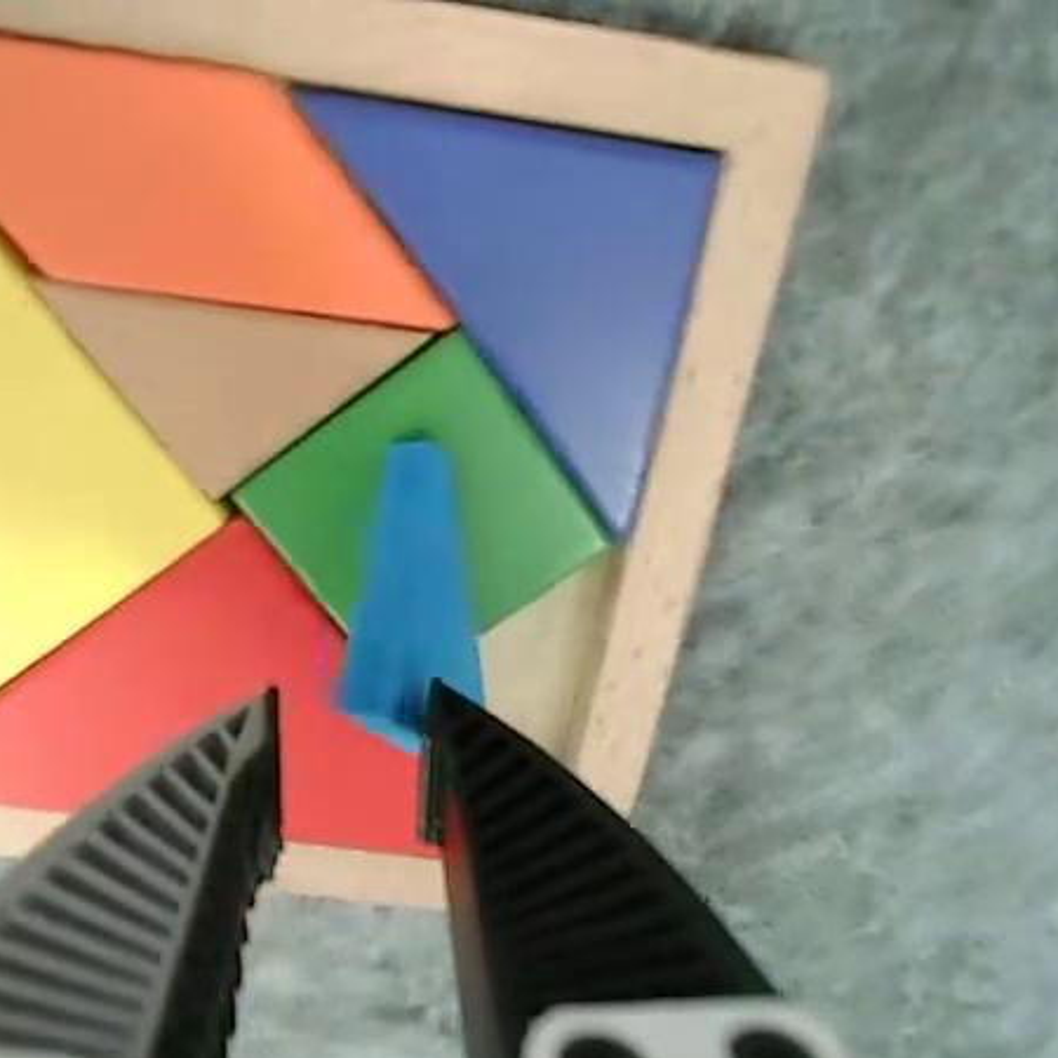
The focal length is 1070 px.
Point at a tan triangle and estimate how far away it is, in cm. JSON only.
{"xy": [215, 379], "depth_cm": 12.4}
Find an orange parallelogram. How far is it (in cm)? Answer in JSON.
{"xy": [144, 163], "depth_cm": 11.5}
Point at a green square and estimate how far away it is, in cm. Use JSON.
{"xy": [525, 497], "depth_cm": 13.0}
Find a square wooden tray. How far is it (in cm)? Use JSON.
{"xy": [753, 330], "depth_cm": 12.2}
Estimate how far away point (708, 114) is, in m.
0.113
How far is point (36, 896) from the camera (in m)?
0.089
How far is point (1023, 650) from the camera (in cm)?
14.9
